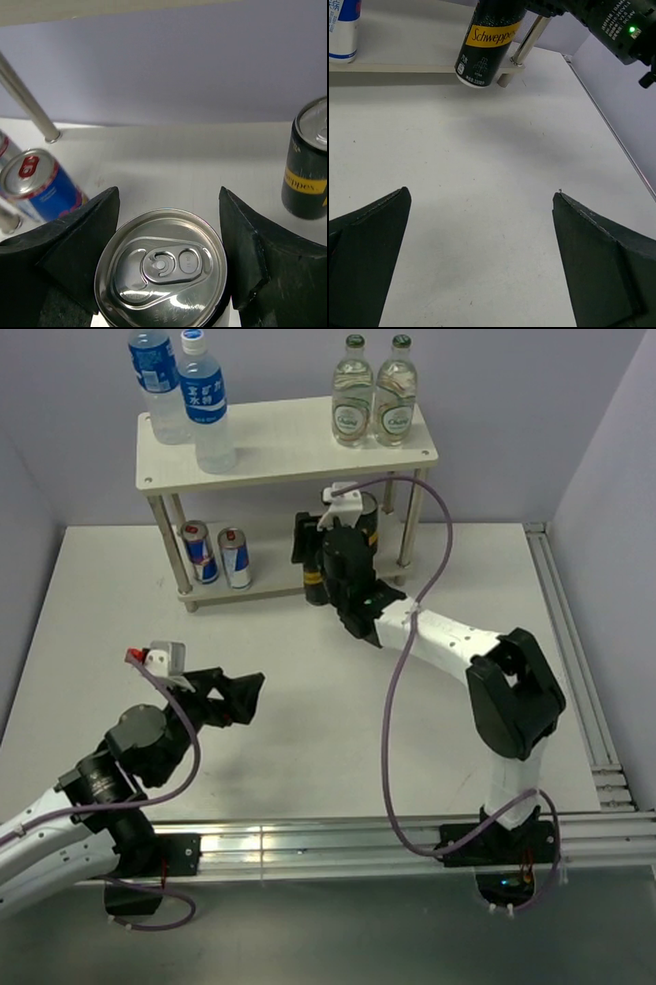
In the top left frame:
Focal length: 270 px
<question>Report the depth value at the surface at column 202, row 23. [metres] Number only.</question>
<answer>0.326</answer>
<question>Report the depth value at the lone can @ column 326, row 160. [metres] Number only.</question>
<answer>0.195</answer>
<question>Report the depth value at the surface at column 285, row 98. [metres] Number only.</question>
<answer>0.378</answer>
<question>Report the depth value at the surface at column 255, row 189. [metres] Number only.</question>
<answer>0.331</answer>
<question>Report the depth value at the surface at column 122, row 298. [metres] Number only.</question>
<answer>0.093</answer>
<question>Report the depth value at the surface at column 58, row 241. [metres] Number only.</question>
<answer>0.079</answer>
